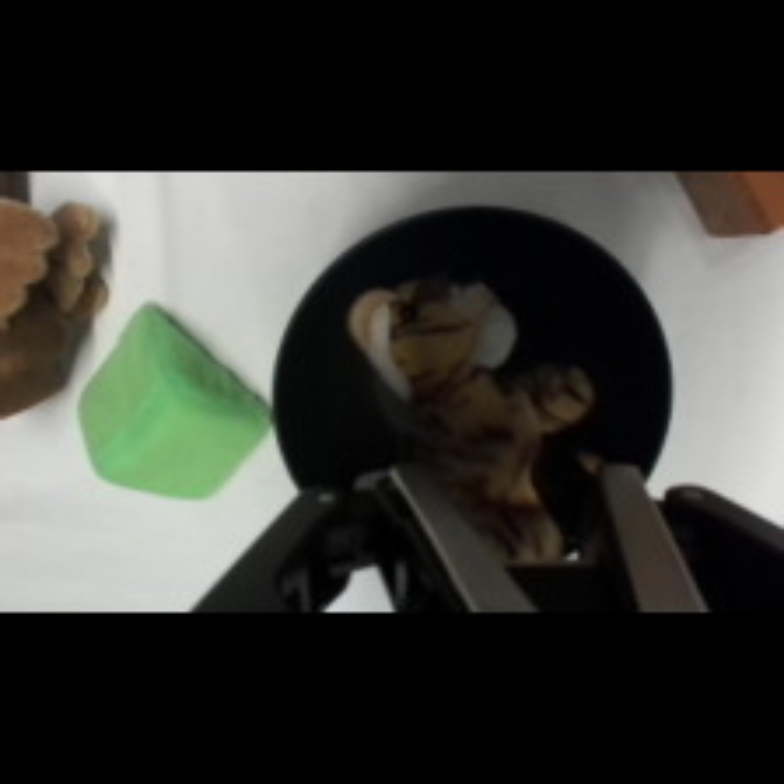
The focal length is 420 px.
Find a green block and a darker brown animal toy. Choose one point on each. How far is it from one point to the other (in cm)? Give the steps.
Green block: pixel (166, 404), depth ~ 21.4 cm
Darker brown animal toy: pixel (50, 299), depth ~ 22.4 cm
Offset in the image plane ~ 8.7 cm
Depth offset = 22.4 - 21.4 = 1.0 cm
Distance = sqrt(offset in the image plane**2 + depth offset**2) = sqrt(8.7**2 + 1.0**2) = 8.8 cm
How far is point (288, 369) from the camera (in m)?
0.195
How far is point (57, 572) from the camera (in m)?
0.307
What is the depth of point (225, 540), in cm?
29.2
